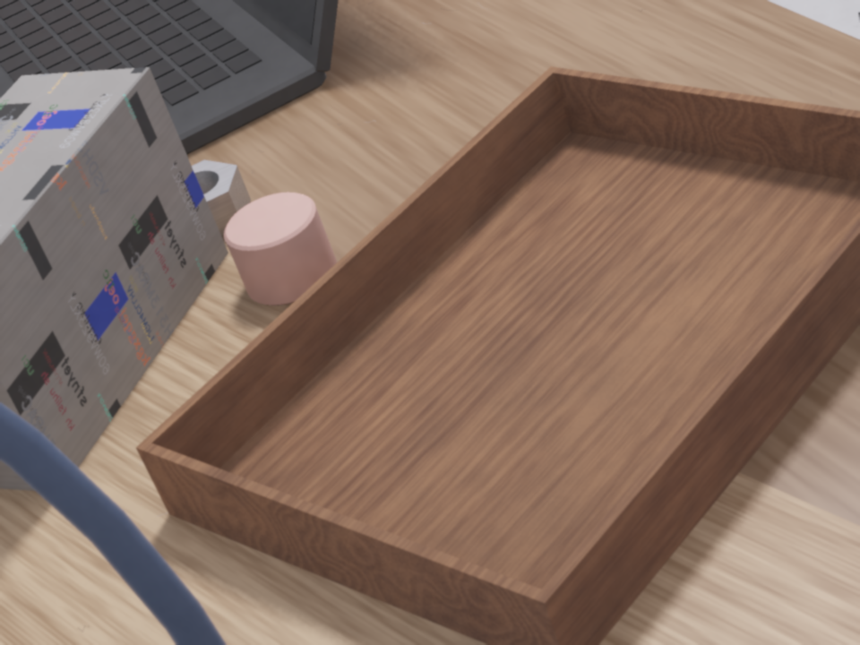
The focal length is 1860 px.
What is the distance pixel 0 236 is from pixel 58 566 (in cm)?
13.0

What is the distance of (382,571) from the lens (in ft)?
2.083

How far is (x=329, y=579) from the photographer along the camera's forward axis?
0.666m

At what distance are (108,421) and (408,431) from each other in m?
0.142

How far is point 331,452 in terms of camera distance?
0.719 m

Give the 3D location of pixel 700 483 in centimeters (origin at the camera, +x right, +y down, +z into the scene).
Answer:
(9.2, 5.5, 63.2)

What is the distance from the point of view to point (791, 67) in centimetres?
85.4

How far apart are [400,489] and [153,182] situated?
0.668 ft

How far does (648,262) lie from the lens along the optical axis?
0.759 metres

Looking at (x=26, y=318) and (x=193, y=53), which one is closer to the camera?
(x=26, y=318)

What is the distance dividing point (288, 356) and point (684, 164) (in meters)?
0.197

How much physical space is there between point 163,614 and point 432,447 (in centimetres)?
27.5

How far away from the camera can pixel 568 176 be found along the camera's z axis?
32.59 inches

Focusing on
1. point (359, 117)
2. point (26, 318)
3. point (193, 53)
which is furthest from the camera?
point (193, 53)

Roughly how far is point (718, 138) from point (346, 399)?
199mm

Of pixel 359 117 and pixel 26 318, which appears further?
pixel 359 117

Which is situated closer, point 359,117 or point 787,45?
point 787,45

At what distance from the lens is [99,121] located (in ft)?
2.549

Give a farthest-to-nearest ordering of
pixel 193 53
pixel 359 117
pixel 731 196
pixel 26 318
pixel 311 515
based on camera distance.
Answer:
pixel 193 53, pixel 359 117, pixel 731 196, pixel 26 318, pixel 311 515

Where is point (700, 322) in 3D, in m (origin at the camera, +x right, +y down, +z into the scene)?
(0.104, 0.000, 0.718)

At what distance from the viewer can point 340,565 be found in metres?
0.653

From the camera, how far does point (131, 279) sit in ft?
2.608

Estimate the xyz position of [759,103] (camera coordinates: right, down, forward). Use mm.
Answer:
(137, -91, 770)
